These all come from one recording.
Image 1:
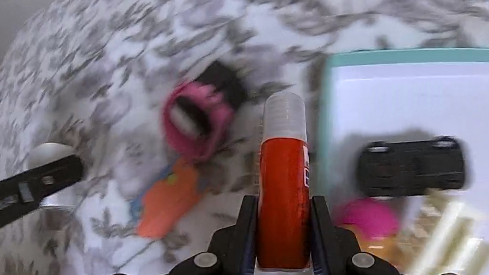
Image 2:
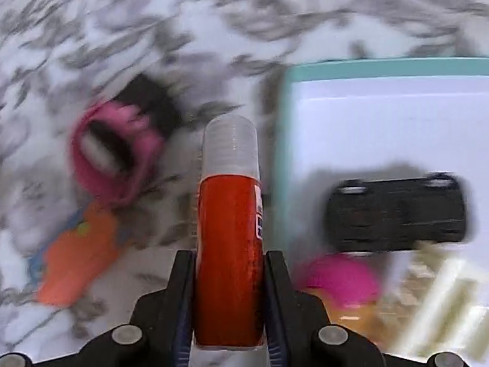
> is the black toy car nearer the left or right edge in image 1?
right
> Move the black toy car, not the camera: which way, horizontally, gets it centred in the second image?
left
